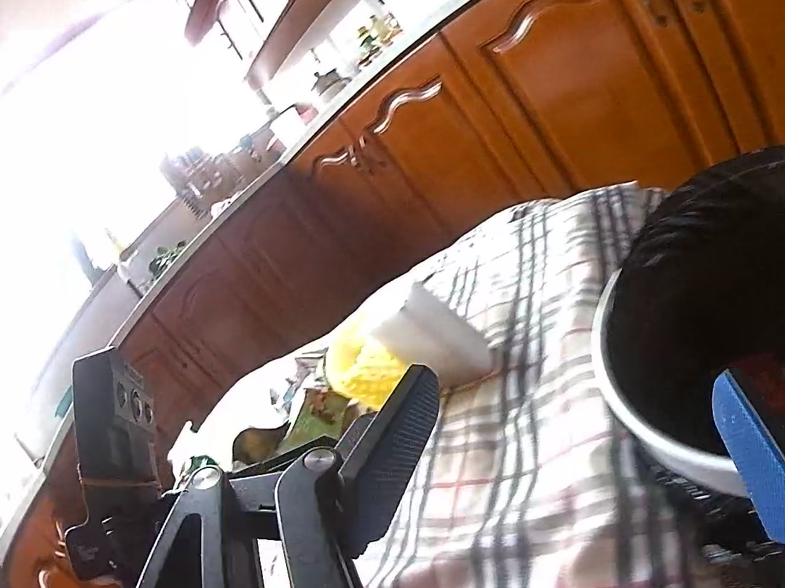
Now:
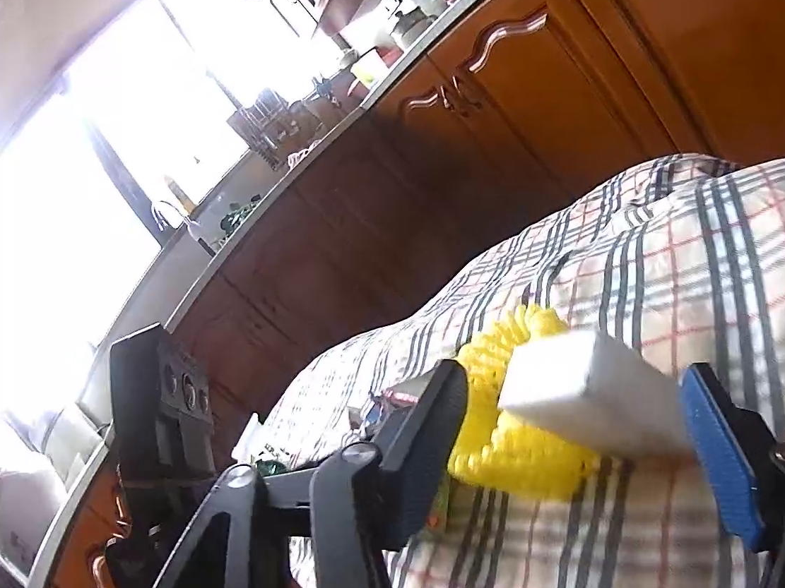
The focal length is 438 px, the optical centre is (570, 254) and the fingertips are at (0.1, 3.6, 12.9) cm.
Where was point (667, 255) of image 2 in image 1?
[494, 262]
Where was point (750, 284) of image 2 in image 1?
[540, 272]
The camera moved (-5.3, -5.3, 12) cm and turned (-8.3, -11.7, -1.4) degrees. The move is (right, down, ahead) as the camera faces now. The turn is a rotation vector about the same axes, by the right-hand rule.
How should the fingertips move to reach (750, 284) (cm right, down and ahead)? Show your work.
In image 1: (540, 272)
Lens distortion: too large to triangulate
Depth ≈ 22.9 cm
Right of the camera ≈ 10.1 cm
Down from the camera ≈ 1.7 cm
From the fingertips = (right, down, depth) - fingertips = (10.1, 1.7, 22.9) - (0.1, 3.6, 12.9) = (10.0, -1.9, 10.0) cm
Between the fingers? no
